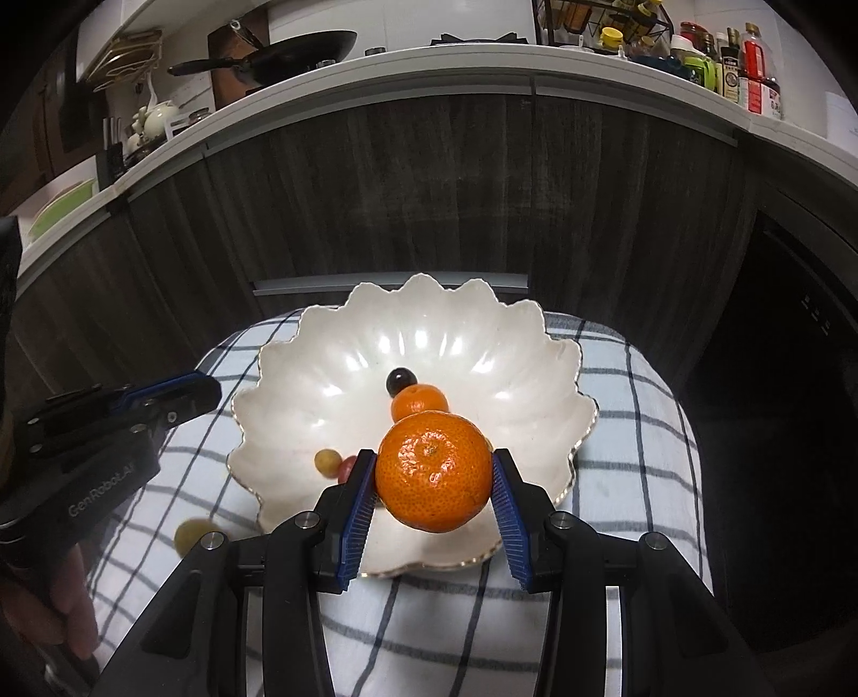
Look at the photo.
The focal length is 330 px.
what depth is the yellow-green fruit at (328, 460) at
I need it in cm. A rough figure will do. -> ~25 cm
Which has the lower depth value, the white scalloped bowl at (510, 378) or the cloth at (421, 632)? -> The cloth
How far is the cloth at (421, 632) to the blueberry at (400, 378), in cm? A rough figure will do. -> ~21 cm
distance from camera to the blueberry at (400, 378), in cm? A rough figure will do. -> ~30 cm
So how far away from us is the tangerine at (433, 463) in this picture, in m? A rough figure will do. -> ~0.10 m
